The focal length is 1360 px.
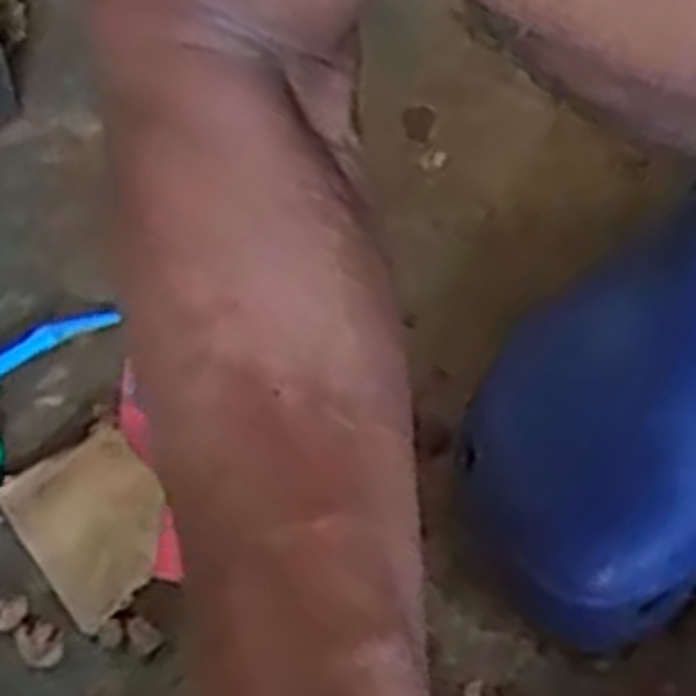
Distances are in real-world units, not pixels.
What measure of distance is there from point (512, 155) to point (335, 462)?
32.7 centimetres

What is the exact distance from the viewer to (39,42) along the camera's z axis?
2.214 feet

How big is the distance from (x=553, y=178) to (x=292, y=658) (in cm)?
35.5

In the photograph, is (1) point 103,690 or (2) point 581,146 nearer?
(1) point 103,690

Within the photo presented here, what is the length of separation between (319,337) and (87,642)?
0.201 meters

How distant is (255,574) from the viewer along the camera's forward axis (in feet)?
1.046

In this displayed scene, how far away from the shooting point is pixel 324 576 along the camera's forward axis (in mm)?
314

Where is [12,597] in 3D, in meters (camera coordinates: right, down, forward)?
(-0.124, 0.092, 0.502)

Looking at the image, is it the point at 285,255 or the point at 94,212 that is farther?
the point at 94,212

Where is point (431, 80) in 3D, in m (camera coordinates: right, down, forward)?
(0.040, -0.127, 0.644)

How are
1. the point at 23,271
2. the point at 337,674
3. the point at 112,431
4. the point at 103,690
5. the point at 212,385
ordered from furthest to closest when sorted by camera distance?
the point at 23,271, the point at 112,431, the point at 103,690, the point at 212,385, the point at 337,674

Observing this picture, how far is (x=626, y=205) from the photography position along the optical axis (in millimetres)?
600

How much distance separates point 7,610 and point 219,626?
0.674ft

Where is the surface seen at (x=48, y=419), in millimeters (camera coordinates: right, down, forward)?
(-123, 29, 557)

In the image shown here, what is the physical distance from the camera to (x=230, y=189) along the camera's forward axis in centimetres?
35.9

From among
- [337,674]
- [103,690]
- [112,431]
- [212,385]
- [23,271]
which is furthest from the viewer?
[23,271]

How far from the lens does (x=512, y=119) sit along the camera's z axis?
63.5cm

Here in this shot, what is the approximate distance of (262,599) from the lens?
1.037 feet

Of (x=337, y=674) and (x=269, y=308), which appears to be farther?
(x=269, y=308)

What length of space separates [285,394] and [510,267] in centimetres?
26.4

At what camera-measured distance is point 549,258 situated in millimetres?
584

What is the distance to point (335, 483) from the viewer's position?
0.326 meters

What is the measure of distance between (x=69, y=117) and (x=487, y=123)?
201 mm
